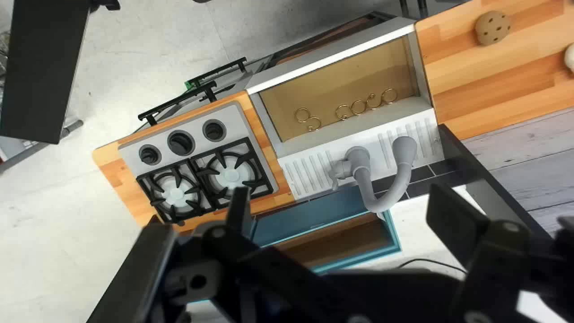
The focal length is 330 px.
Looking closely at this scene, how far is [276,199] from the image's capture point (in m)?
0.757

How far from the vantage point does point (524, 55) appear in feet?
1.876

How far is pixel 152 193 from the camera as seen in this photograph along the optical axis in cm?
74.4

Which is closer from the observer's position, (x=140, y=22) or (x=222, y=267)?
(x=222, y=267)

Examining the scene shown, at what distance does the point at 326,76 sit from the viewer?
0.704m

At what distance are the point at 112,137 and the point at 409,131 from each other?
4.024ft

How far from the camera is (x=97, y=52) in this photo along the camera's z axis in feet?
4.050

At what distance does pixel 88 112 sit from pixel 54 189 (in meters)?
0.457

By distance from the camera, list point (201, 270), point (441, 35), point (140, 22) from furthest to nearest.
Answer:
point (140, 22)
point (441, 35)
point (201, 270)

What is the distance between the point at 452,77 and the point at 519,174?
200 mm

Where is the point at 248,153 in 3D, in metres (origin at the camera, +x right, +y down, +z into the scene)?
(-0.081, -0.018, 0.696)

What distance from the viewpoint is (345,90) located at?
2.362 feet

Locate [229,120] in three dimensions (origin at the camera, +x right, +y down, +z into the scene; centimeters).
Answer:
(-11.6, -8.4, 67.1)

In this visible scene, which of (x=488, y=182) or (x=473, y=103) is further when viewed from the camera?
(x=473, y=103)

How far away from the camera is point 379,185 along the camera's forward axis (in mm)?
683

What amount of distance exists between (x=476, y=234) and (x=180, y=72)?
1273 millimetres

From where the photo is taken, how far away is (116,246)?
1.654m

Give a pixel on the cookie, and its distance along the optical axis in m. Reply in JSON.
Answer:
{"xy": [493, 28], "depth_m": 0.554}
